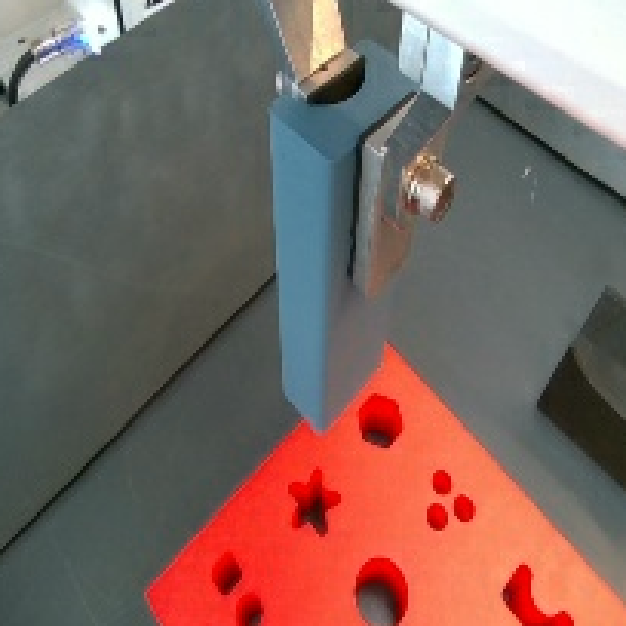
Which is nearer in depth, the red board @ 259,538 or the surface at 7,167? -> Of the two, the red board @ 259,538 and the surface at 7,167, the one nearest the camera is the surface at 7,167.
quick q: the surface at 265,575 under 0.2 m from the cam? Return a boolean. -> False
The surface at 268,563 or the surface at 148,323: which one is nearer the camera? -> Weighing the surface at 268,563 against the surface at 148,323 for camera distance, the nearer is the surface at 268,563.
What is the distance between the camera and the surface at 483,243 in meters? -> The range from the camera to the surface at 483,243 is 0.508 m.
Answer this for the image: the surface at 348,197 closer to the camera than the surface at 62,581? Return a boolean. -> True
